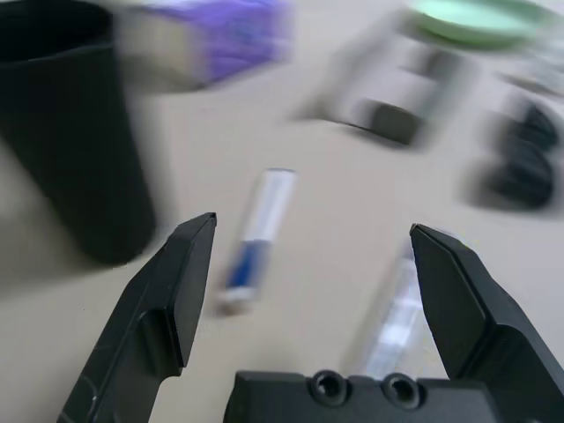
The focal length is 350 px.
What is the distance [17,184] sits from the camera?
0.846 ft

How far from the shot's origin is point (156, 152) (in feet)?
0.947

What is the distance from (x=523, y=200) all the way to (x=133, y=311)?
0.272 metres

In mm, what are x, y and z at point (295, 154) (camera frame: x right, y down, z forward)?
(12, -49, 288)

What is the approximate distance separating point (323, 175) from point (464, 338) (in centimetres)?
19.2

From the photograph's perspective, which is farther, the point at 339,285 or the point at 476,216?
the point at 476,216

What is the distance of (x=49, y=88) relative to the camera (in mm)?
122

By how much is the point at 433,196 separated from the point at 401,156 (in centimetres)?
5.0

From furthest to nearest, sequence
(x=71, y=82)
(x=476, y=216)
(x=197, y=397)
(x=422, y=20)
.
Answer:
(x=422, y=20), (x=476, y=216), (x=197, y=397), (x=71, y=82)

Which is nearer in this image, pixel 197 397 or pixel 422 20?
pixel 197 397

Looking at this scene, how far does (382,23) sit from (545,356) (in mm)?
563

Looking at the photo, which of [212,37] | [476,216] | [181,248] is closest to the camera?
[181,248]

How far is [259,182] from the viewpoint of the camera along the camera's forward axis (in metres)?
0.262

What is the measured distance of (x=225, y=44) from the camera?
1.102ft

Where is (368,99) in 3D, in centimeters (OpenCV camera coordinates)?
(8.9, -11.7, 35.4)

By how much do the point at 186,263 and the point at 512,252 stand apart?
21.1 centimetres

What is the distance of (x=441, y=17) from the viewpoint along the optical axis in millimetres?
508

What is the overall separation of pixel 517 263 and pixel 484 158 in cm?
11.0

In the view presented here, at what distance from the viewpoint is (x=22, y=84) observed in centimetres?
11.7

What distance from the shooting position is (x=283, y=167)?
0.900 feet

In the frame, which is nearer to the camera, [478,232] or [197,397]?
[197,397]

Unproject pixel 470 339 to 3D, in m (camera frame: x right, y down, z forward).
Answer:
(0.046, 0.031, 0.084)

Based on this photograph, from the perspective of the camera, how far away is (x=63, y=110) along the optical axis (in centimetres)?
12.9
